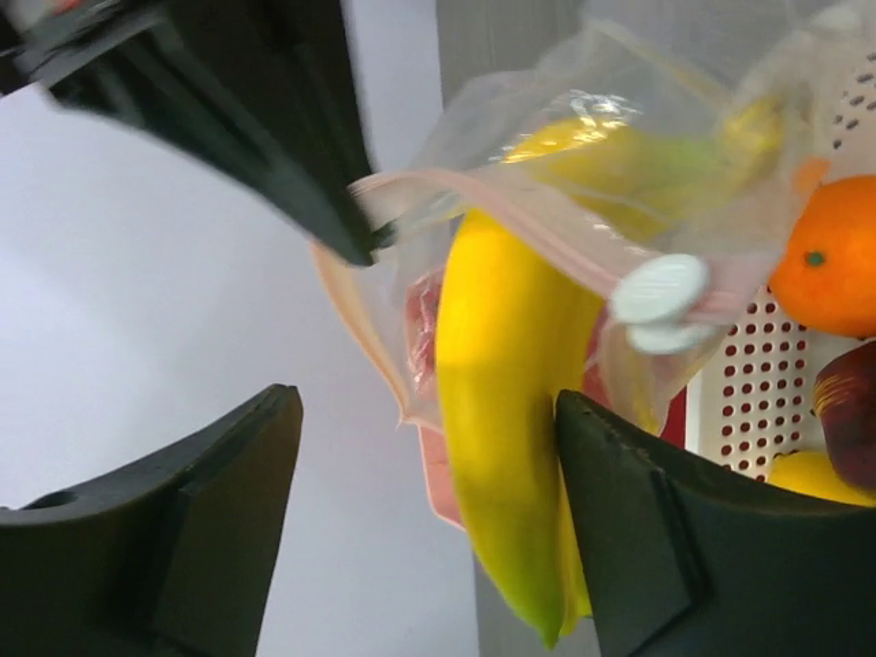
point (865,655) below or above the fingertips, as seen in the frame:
below
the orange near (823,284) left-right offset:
18 centimetres right
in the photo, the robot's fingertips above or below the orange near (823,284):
below
